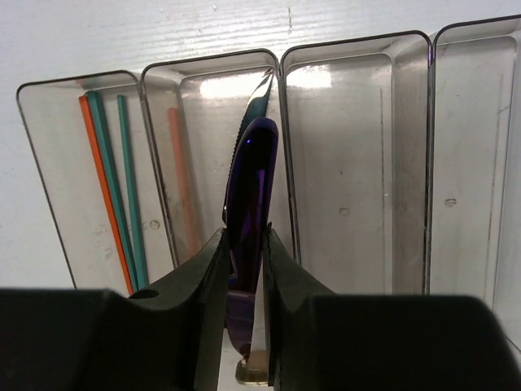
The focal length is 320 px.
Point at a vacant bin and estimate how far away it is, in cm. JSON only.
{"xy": [355, 99], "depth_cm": 22.8}
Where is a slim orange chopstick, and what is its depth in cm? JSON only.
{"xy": [84, 101], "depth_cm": 24.4}
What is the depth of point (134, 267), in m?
0.285
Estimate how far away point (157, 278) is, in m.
0.284
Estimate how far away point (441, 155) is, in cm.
23.4
